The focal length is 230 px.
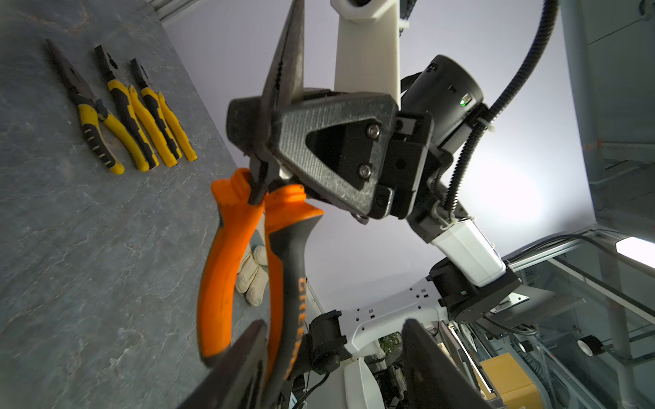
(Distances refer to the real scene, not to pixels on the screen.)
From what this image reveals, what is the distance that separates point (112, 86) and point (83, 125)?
95 millimetres

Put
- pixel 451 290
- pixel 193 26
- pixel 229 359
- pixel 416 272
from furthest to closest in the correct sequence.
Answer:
1. pixel 416 272
2. pixel 193 26
3. pixel 451 290
4. pixel 229 359

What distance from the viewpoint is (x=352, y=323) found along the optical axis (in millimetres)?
411

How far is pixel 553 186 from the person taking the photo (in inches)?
26.36

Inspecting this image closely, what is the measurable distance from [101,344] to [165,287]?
84mm

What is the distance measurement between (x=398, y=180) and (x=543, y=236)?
2.863ft

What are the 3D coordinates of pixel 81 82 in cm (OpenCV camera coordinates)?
(-31.3, -14.0, 28.8)

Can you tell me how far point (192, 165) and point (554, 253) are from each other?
39.63 inches

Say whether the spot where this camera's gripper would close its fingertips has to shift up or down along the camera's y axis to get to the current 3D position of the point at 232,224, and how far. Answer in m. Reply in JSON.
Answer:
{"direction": "up", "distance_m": 0.042}

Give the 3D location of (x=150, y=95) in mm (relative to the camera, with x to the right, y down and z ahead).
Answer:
(-306, -170, 391)

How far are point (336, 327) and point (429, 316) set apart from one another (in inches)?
6.40

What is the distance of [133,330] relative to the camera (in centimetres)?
24.4

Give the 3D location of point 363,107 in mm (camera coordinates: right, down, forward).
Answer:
(14, -37, 96)

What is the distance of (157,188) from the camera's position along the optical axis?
34.6 cm

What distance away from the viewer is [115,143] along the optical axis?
1.020 feet

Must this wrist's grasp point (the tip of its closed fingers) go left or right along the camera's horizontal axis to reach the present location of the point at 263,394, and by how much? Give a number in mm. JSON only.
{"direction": "left", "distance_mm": 25}

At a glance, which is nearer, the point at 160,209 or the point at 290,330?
the point at 290,330

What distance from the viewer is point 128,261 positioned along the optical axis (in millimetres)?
266

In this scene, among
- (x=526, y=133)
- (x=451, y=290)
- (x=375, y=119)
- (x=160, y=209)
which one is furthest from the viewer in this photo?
(x=526, y=133)

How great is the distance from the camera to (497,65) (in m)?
0.58

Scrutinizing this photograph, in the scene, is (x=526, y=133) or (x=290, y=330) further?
(x=526, y=133)

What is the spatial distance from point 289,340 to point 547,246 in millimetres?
921

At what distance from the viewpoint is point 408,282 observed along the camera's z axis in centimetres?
78.3

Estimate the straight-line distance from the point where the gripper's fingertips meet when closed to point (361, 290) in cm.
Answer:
74.9

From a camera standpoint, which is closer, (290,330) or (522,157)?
(290,330)

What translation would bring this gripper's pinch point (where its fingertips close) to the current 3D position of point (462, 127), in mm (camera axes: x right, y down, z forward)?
(111, -109, 99)

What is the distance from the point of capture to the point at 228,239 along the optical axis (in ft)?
0.30
